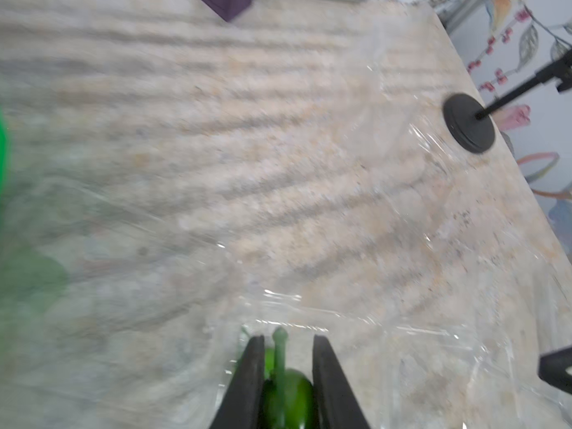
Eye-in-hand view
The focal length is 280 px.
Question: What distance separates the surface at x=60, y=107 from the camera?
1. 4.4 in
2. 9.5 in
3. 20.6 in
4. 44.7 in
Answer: 2.

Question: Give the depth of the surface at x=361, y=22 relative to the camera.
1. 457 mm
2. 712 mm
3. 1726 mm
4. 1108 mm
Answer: 1.

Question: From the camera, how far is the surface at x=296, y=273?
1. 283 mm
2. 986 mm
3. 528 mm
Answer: 1.

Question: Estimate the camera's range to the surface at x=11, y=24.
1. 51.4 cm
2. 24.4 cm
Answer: 2.

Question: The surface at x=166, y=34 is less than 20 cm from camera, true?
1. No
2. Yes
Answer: 1.

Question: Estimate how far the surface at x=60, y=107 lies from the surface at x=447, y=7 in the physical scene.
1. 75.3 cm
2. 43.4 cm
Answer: 1.

